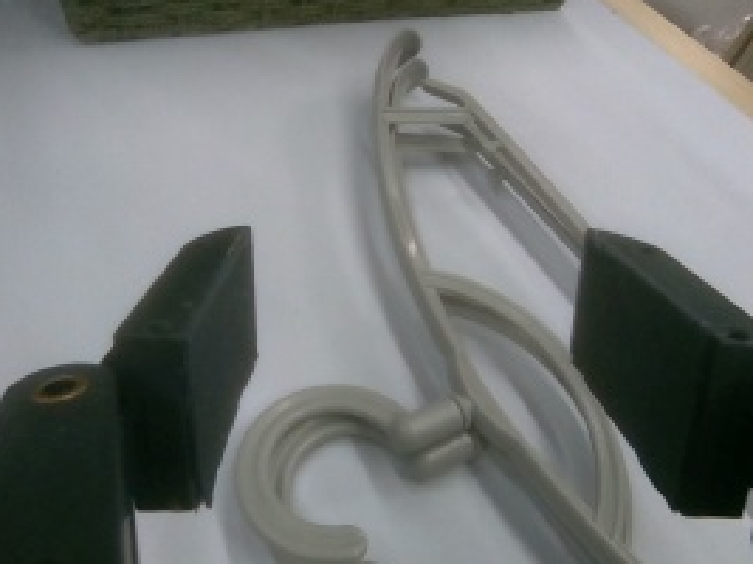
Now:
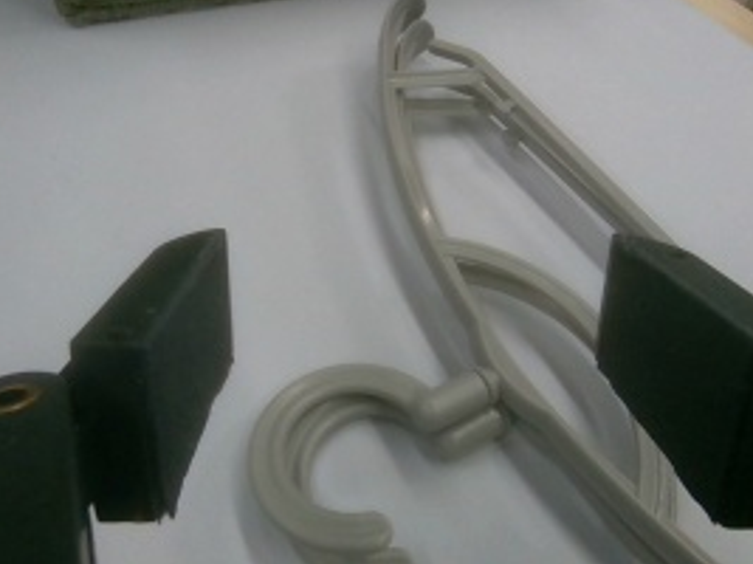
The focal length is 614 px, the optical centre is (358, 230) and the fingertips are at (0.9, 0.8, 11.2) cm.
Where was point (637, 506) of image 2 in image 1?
[594, 531]
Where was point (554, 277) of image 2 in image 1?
[529, 312]
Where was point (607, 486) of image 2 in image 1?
[568, 511]
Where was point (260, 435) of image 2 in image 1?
[247, 449]
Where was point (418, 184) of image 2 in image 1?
[406, 216]
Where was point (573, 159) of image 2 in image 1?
[552, 200]
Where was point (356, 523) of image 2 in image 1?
[334, 535]
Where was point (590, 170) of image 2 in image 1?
[567, 211]
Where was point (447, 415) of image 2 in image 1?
[423, 438]
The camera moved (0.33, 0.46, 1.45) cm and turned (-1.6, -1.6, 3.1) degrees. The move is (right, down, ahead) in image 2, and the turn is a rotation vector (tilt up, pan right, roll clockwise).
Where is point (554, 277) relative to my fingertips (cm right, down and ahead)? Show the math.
Match in image 1: (529, 312)
Lens distortion: small
Without the rotation = (529, 312) rotated by (1.6, 1.6, -3.1) degrees = (551, 285)
Shift in y = 285 − 277 = 8 px, too small to triangulate
Estimated depth ≈ 26.3 cm
Right of the camera = (x − centre x) × depth ÷ focal length = (554 − 358) × 26.3 ÷ 614 = 8.4 cm
Down from the camera = (y − centre y) × depth ÷ focal length = (277 − 230) × 26.3 ÷ 614 = 2.0 cm
Offset = (right, down, depth) − fingertips = (8.4, 2.0, 26.3) − (0.9, 0.8, 11.2) = (7.5, 1.2, 15.1) cm
Between the fingers? no
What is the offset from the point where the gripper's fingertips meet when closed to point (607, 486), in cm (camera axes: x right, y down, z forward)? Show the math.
Match in image 1: (568, 511)
Lens distortion: small
Without the rotation = (568, 511) rotated by (1.6, 1.6, -3.1) degrees = (599, 481)
Shift in x = 599 − 607 = -8 px, too small to triangulate
Estimated depth ≈ 18.8 cm
Right of the camera = (x − centre x) × depth ÷ focal length = (607 − 358) × 18.8 ÷ 614 = 7.6 cm
Down from the camera = (y − centre y) × depth ÷ focal length = (486 − 230) × 18.8 ÷ 614 = 7.8 cm
Offset = (right, down, depth) − fingertips = (7.6, 7.8, 18.8) − (0.9, 0.8, 11.2) = (6.7, 7.0, 7.6) cm
Between the fingers? no
